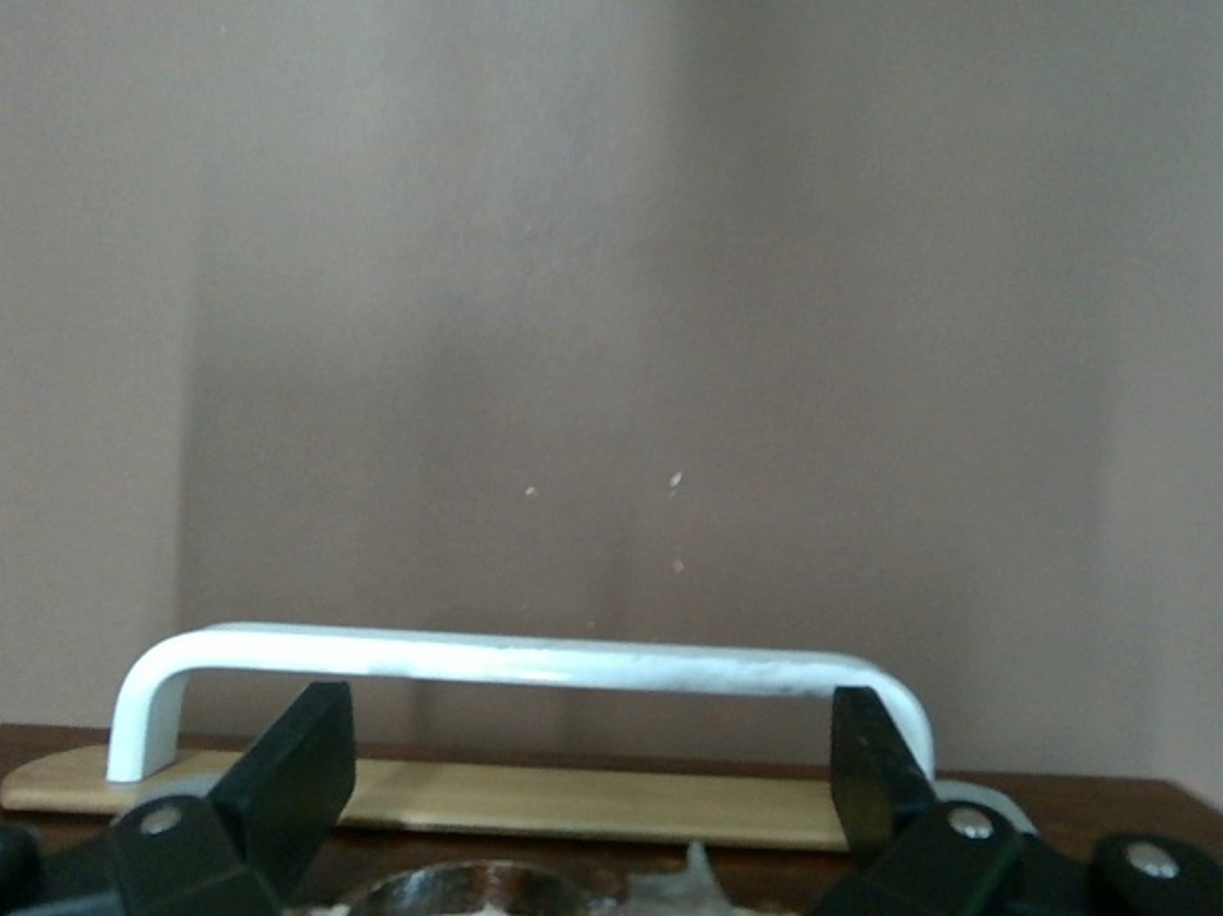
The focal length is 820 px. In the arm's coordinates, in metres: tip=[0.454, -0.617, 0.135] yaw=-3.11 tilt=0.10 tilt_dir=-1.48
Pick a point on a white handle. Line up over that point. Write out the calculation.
White handle: pixel (143, 736)
Going straight down, the gripper lands at: (620, 585)
Gap right in the image ≈ -0.095 m
Gap up in the image ≈ -0.002 m
Image right, in the arm's axes = (cos(yaw), sin(yaw)) = (cos(-3.11), sin(-3.11)) = (-1.000, -0.032)
Image up, in the arm's axes = (-sin(yaw), cos(yaw)) = (0.032, -1.000)
Move = gap right * image right + gap up * image up = -0.095 * (-1.000, -0.032) + (-0.002) * (0.032, -1.000) = (0.095, 0.005) m
New position = tip + move = (0.454, -0.617) + (0.095, 0.005) = (0.549, -0.612) m
Distance to move = sqrt(0.095^2 + 0.005^2) = 0.095 m
Lined up already (within 0.02 m)? 0.095 >= 0.02, so no
